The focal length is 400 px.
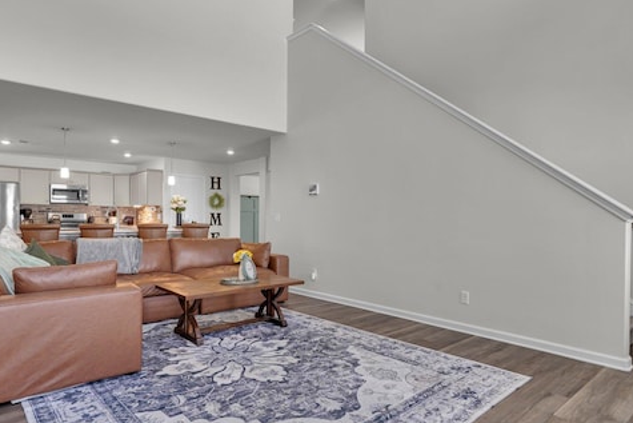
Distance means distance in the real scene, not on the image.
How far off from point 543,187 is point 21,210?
9281 millimetres

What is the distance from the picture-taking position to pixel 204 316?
442 centimetres

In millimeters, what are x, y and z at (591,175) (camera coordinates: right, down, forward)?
(2815, -367, 4064)

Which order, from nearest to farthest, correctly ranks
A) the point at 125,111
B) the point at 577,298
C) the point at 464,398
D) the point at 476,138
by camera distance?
the point at 464,398, the point at 577,298, the point at 476,138, the point at 125,111

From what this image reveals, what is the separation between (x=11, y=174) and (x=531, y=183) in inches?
357

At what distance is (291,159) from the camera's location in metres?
6.12

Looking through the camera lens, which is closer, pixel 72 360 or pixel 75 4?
pixel 72 360

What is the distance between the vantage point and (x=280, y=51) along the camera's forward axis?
243 inches

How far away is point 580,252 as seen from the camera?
320cm

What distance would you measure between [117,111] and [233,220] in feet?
17.1

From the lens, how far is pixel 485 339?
12.1 ft

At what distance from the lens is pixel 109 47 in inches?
181

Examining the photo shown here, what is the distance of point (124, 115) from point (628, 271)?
18.5 feet

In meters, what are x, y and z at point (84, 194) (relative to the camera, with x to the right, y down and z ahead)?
(-5.03, -0.37, 8.71)

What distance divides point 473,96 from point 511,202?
2069 millimetres

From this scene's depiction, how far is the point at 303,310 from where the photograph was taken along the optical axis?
15.7 ft

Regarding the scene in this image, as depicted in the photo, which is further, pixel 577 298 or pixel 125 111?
pixel 125 111

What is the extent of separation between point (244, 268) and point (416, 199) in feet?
6.53

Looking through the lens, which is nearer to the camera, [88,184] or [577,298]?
[577,298]

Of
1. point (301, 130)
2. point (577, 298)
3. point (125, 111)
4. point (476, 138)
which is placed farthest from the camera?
point (301, 130)

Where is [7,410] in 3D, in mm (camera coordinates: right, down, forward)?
(-1781, 1146, 2293)

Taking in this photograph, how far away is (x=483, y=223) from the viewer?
3.82m

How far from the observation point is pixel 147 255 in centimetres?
485
